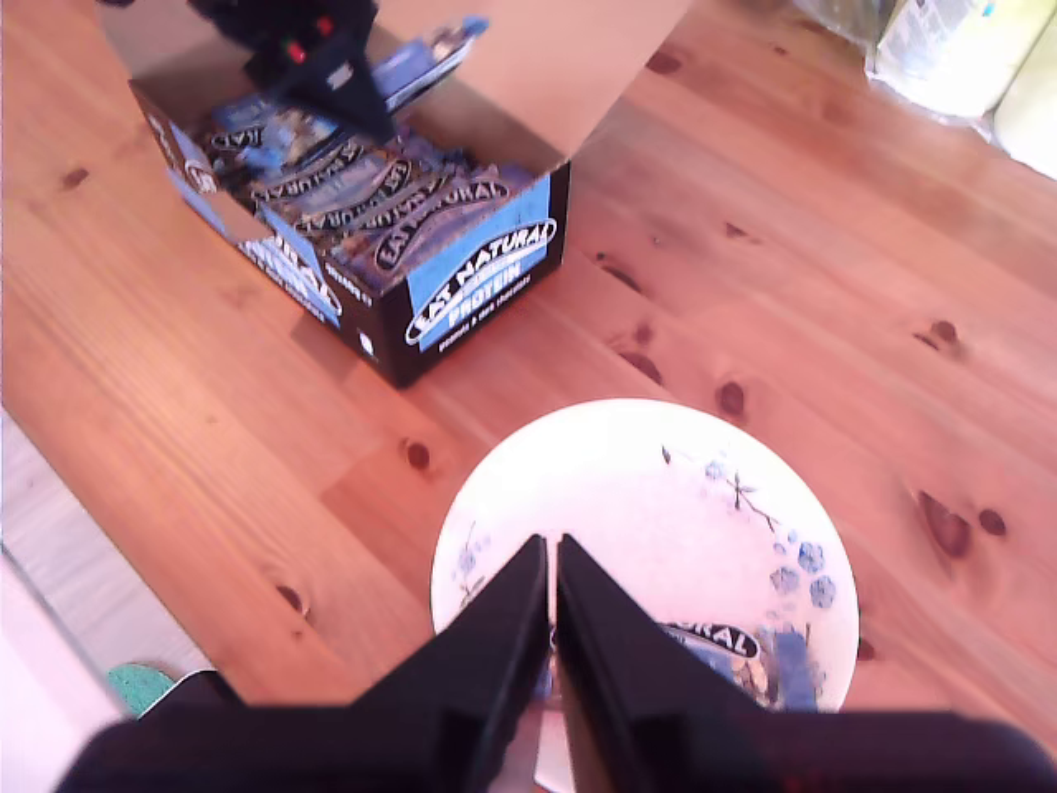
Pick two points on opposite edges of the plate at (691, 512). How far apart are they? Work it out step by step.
Real span ≈ 18.8 cm
Edges: (456, 495), (853, 585)
Span in pixels = √((853 - 456)² + (585 - 495)²) = 407 px
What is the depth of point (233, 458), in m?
0.411
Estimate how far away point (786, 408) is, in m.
0.437
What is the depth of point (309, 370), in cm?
44.2
